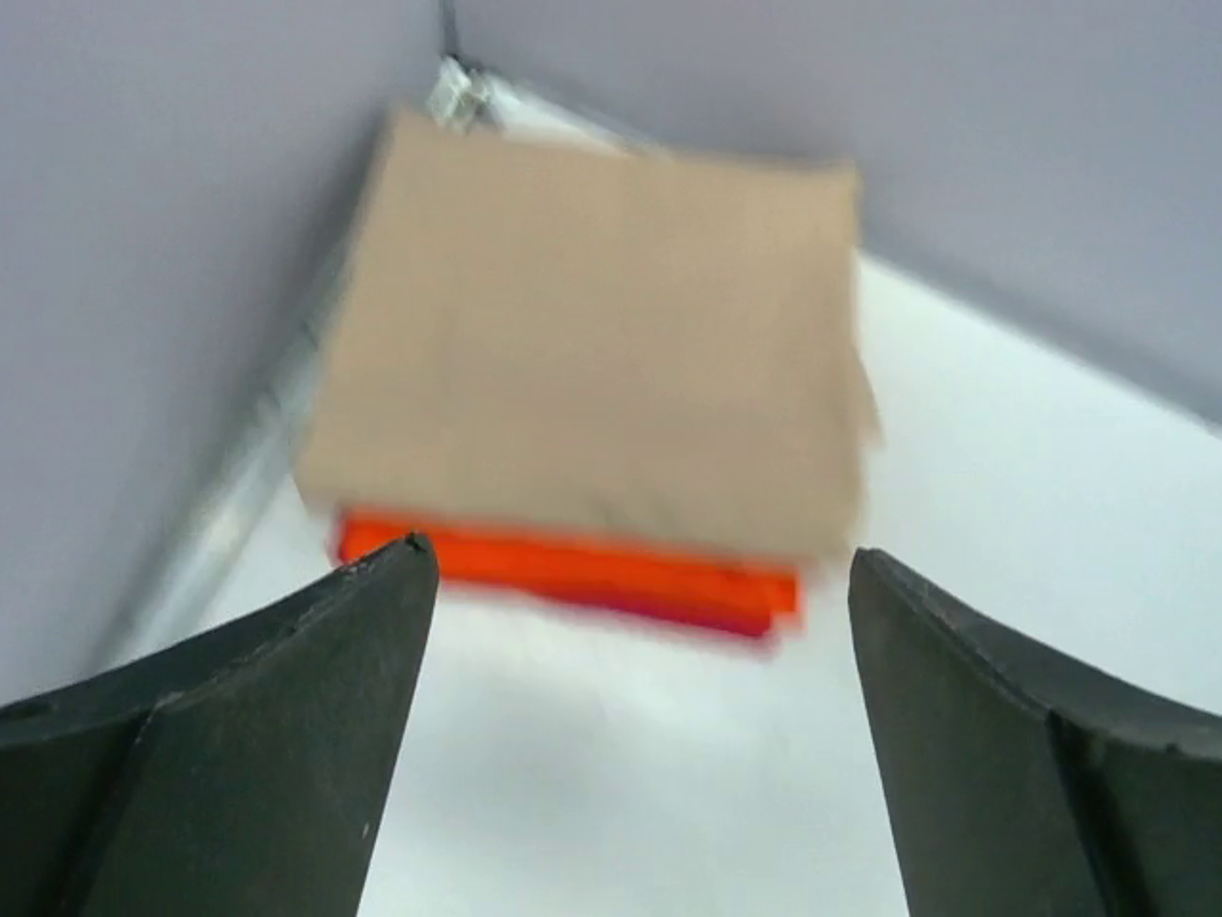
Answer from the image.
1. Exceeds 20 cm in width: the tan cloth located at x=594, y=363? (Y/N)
Y
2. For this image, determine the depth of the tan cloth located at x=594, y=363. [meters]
0.425
